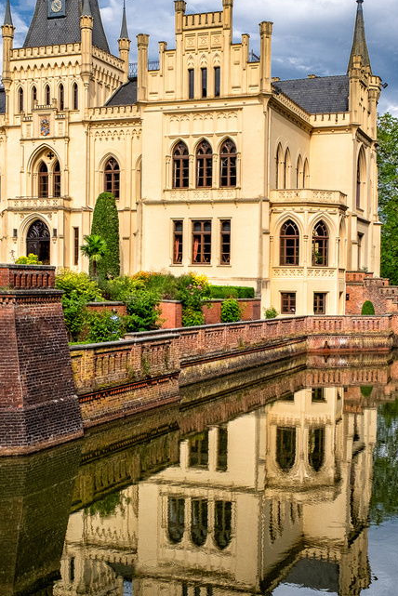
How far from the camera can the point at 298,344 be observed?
117 feet

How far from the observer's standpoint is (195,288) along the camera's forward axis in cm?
3155

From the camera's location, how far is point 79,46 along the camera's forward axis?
137ft

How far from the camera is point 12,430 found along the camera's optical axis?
1432 cm

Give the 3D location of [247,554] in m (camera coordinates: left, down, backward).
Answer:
(-0.69, 3.60, -10.75)

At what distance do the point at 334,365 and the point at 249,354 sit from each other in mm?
5545

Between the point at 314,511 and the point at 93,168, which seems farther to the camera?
the point at 93,168

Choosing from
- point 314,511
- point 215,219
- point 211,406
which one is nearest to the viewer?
point 314,511

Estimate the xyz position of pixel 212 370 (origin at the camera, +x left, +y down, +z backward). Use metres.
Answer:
(-0.45, 2.43, -25.85)

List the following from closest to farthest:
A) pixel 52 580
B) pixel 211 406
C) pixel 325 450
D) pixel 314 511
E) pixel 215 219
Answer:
1. pixel 52 580
2. pixel 314 511
3. pixel 325 450
4. pixel 211 406
5. pixel 215 219

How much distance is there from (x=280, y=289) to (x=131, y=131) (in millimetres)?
11838

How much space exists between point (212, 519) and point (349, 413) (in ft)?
34.2

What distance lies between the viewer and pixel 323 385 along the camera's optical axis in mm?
27218

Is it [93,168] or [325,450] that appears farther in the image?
[93,168]

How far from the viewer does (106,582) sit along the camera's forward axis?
31.6 feet

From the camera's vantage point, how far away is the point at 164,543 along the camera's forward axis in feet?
36.4

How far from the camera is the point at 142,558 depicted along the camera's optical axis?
414 inches

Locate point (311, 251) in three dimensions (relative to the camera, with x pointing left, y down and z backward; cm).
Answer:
(-558, -229, -3837)

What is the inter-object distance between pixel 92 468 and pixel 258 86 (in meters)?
26.1

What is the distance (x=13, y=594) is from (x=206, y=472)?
622cm

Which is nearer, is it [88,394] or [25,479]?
[25,479]

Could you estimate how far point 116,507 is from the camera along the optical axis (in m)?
12.5

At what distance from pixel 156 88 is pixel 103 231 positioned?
7.57 m
